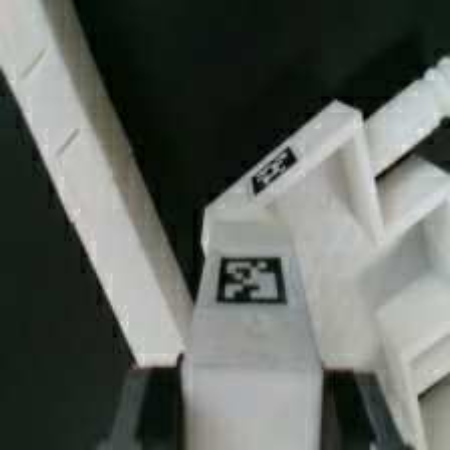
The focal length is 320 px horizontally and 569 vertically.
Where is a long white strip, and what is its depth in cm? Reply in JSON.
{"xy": [45, 59], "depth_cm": 12.1}
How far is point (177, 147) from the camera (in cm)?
15.8
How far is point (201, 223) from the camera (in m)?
0.17
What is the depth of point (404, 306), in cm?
16.4
